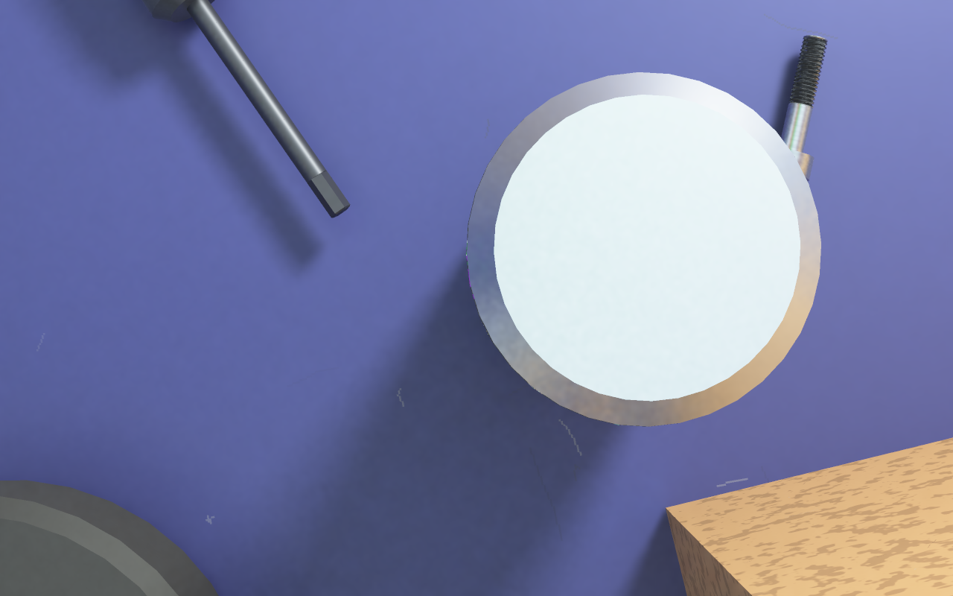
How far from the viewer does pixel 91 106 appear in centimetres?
34.0

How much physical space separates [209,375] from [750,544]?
5.47 inches

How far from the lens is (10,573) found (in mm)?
304

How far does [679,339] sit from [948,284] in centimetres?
15.9

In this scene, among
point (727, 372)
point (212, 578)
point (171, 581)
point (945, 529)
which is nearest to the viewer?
point (727, 372)

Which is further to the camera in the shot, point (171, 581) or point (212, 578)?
point (212, 578)

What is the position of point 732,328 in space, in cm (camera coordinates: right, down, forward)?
(3.7, 0.5, 20.5)

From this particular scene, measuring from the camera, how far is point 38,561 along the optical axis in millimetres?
304

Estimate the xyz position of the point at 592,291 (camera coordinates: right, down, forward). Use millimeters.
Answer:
(17, -1, 205)

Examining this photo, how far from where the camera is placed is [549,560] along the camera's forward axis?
0.338 m

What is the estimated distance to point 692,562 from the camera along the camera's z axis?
1.014 ft

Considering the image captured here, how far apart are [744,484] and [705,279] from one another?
0.145 m

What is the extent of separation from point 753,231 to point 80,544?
6.79 inches

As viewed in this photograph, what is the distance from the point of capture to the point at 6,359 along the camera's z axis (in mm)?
340

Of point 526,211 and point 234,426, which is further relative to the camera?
point 234,426

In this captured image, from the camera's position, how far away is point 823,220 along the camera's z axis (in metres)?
0.339

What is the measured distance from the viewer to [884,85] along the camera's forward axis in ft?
1.115
